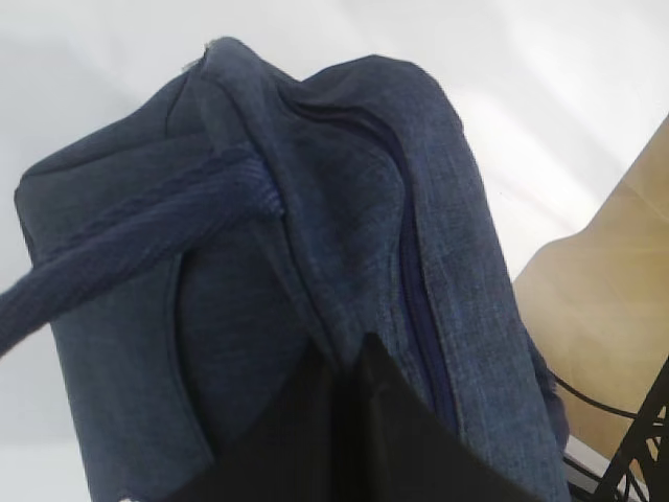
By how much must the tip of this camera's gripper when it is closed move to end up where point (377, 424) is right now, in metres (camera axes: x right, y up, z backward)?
(0.004, 0.002, 0.041)

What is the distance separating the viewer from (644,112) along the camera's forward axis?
0.57 m

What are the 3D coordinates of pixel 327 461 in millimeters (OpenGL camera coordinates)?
(-1, -31, -71)

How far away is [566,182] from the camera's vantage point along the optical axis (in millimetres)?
529

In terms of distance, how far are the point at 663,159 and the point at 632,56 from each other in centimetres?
108.8

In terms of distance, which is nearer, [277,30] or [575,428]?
[277,30]

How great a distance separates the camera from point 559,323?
1330 mm

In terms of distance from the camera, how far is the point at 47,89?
1.192 feet

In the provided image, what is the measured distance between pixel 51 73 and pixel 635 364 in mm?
1467

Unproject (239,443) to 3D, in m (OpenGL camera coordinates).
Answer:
(-0.014, -0.030, -0.074)

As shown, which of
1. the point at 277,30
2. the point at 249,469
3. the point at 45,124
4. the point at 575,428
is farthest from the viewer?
the point at 575,428

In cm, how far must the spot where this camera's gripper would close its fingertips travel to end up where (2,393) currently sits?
37.5

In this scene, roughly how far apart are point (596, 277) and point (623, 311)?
115mm

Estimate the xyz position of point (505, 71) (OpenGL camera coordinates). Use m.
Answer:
(0.178, 0.169, -0.540)

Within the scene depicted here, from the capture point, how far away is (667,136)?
1510 millimetres

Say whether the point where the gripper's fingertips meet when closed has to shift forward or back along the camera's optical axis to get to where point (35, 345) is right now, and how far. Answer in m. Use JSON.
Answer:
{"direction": "forward", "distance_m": 0.279}

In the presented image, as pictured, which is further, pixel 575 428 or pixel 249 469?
pixel 575 428

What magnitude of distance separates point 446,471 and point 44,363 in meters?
0.41

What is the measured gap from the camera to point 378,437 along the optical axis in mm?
76

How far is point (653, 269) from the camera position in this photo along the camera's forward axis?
55.62 inches

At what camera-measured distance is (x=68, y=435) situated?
391mm

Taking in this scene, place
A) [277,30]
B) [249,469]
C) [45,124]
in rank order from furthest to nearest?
1. [277,30]
2. [45,124]
3. [249,469]

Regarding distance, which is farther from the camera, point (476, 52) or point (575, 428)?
point (575, 428)

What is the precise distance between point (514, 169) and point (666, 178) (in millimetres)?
1223

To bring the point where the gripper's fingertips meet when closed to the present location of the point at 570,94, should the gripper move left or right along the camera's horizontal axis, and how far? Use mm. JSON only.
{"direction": "right", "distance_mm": 248}

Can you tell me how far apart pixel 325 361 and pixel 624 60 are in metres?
0.61

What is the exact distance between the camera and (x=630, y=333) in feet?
4.49
